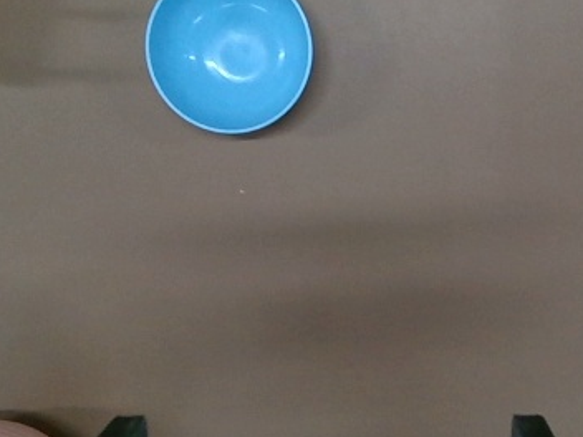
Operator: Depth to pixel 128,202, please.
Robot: Approx. 24.0 inches
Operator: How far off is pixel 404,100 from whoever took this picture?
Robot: Approx. 21.9 inches
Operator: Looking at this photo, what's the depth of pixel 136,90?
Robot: Approx. 23.1 inches
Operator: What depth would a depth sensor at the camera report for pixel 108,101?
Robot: Approx. 23.3 inches
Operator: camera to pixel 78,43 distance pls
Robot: Approx. 23.0 inches
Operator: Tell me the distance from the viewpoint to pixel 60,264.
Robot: Approx. 24.8 inches
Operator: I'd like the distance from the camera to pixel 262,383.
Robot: Approx. 24.9 inches
